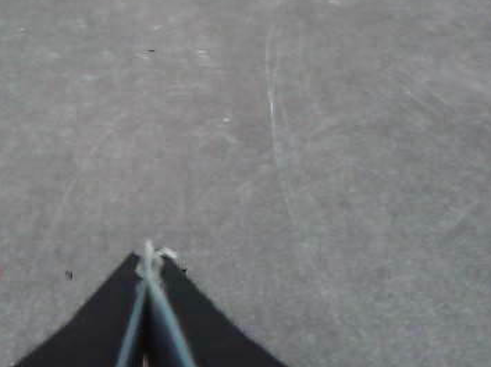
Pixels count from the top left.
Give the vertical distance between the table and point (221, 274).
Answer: 0 mm
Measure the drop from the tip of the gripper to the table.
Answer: 114 mm
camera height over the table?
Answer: 210 mm
